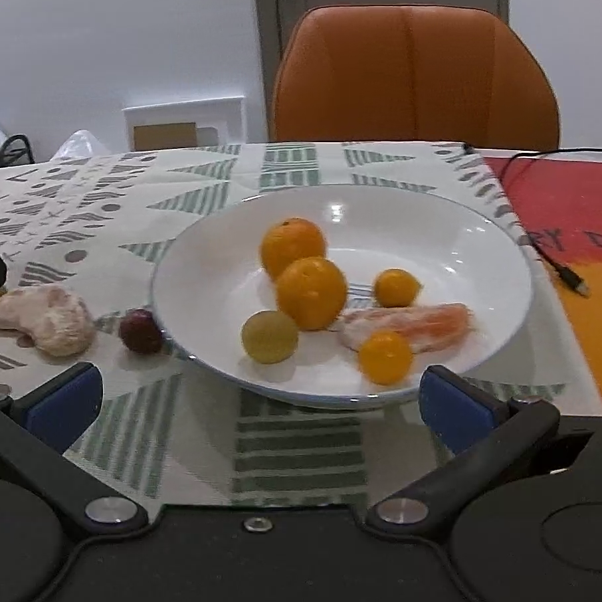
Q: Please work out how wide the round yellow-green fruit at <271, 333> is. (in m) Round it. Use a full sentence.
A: The physical width of the round yellow-green fruit at <271, 333> comes out to 0.03 metres.
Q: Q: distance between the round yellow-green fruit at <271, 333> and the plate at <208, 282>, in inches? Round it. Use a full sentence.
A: The straight-line distance between the round yellow-green fruit at <271, 333> and the plate at <208, 282> is 3 inches.
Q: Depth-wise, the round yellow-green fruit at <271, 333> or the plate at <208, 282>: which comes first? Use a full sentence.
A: Out of the round yellow-green fruit at <271, 333> and the plate at <208, 282>, closest to the camera is the round yellow-green fruit.
